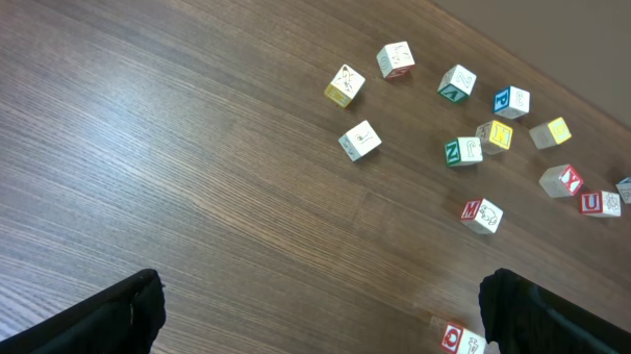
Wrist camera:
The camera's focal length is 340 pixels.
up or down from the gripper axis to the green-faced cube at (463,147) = down
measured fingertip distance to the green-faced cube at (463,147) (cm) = 34.0
